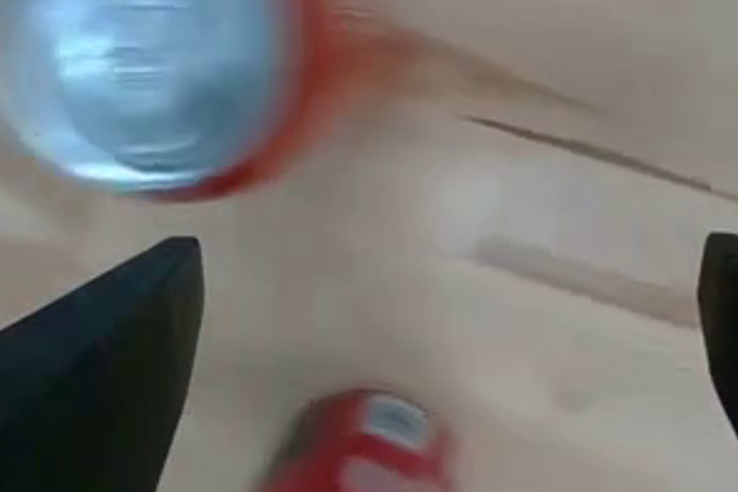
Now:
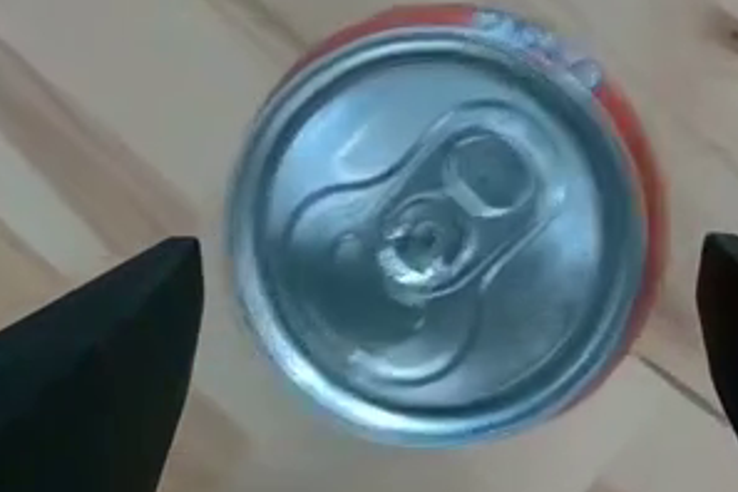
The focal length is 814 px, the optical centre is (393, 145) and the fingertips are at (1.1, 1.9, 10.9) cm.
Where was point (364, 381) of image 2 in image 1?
[157, 160]
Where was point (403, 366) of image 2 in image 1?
[173, 141]
